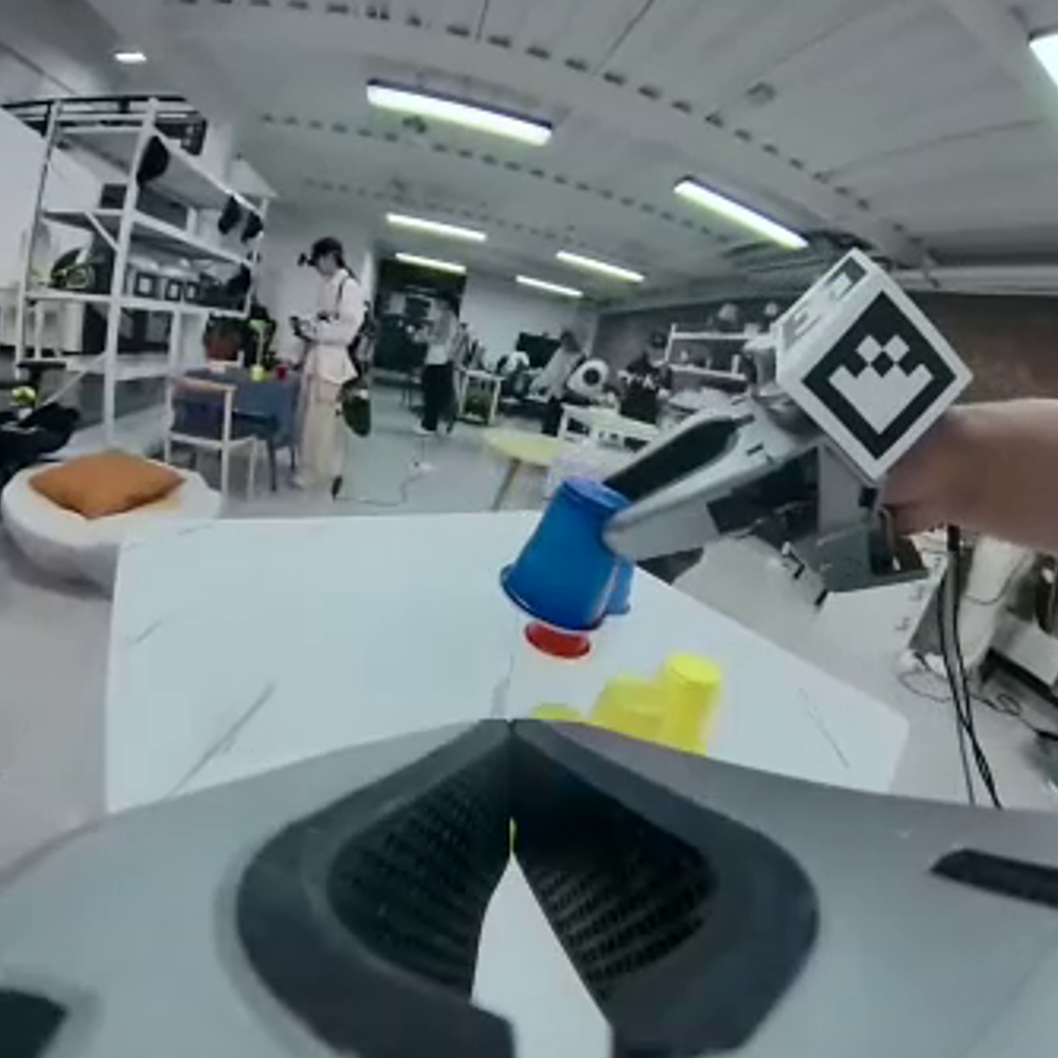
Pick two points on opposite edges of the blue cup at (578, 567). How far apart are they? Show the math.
Real size ≈ 9.1 cm
Edges: (543, 623), (623, 497)
Apparent size = √((623 - 543)² + (623 - 497)²) = 149 px
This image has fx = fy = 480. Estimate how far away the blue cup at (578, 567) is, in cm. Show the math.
Distance = focal length · real size / apparent size = 480 · 9.1 / 149 = 29.3 cm
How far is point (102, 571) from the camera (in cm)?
135.9
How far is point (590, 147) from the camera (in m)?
3.407
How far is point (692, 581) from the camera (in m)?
2.891
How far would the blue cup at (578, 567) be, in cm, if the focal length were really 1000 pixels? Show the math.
Distance = focal length · real size / apparent size = 1000 · 9.1 / 149 = 61.1 cm
